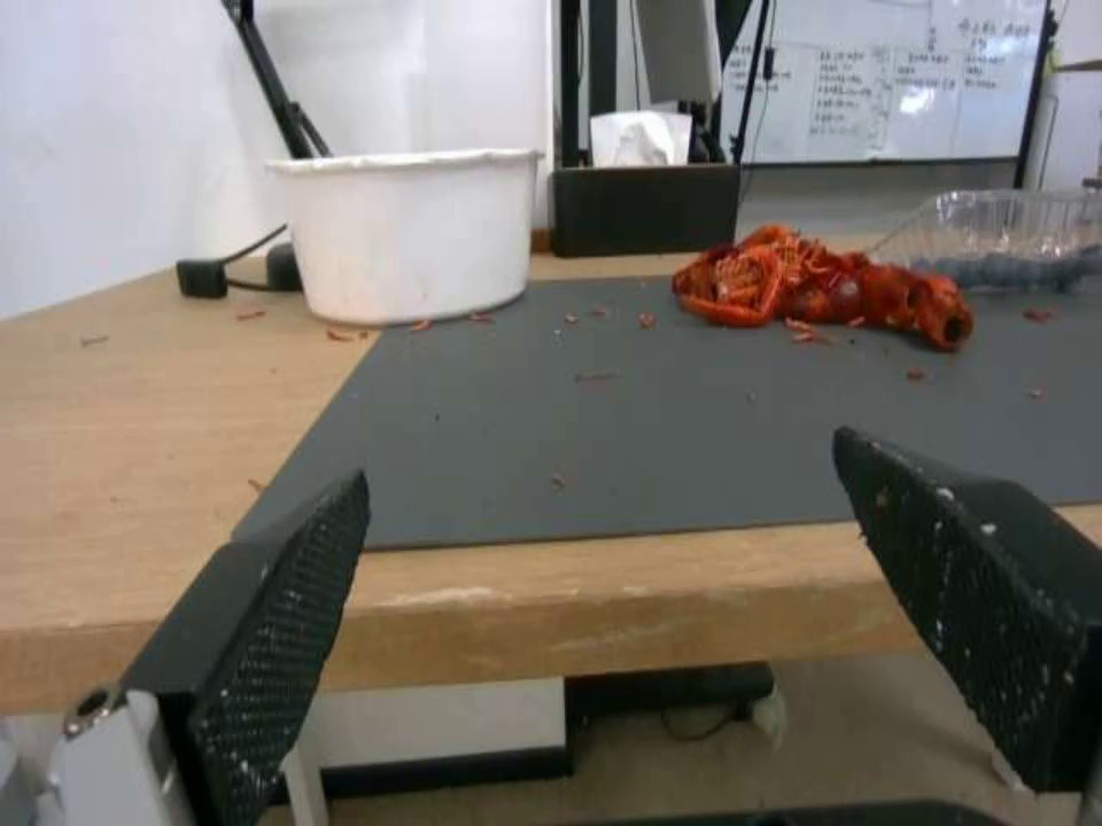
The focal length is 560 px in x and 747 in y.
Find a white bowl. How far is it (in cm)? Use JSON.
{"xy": [403, 239], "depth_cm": 38.8}
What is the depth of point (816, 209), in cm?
273.5
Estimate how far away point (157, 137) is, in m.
0.71
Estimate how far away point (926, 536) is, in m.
0.09
